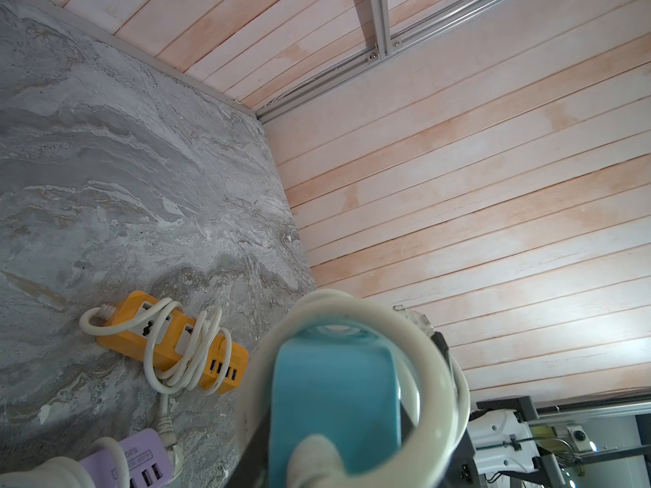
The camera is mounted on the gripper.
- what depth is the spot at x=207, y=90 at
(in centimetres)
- 59.2 centimetres.
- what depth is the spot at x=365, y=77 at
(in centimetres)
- 72.8 centimetres.
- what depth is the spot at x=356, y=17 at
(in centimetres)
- 57.7 centimetres.
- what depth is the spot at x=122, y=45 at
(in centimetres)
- 42.6 centimetres.
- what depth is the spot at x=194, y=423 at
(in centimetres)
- 34.0 centimetres.
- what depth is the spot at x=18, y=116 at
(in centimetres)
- 27.4 centimetres.
